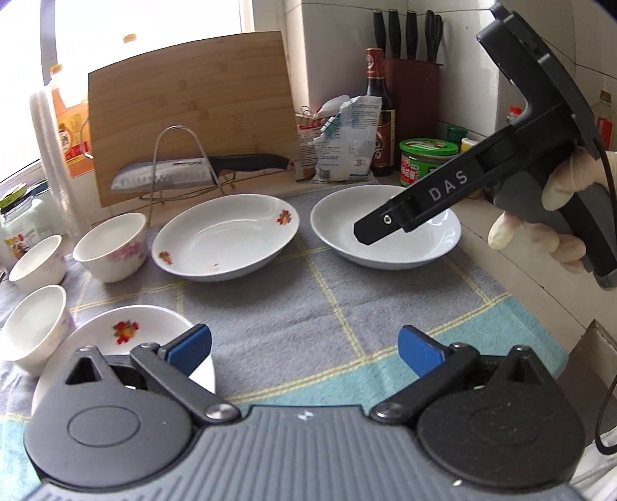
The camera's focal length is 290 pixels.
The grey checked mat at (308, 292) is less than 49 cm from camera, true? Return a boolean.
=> true
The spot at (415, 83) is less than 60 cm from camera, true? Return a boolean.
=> true
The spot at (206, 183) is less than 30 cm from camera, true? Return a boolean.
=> false
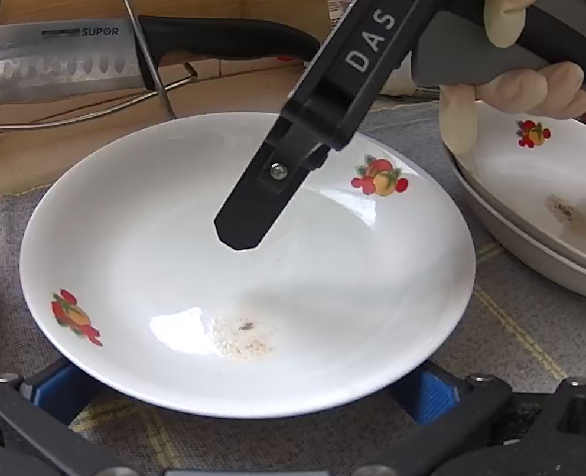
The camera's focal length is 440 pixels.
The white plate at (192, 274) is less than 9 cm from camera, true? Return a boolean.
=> false
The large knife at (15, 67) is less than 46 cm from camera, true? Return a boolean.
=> true
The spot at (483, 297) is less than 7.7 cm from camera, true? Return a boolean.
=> false
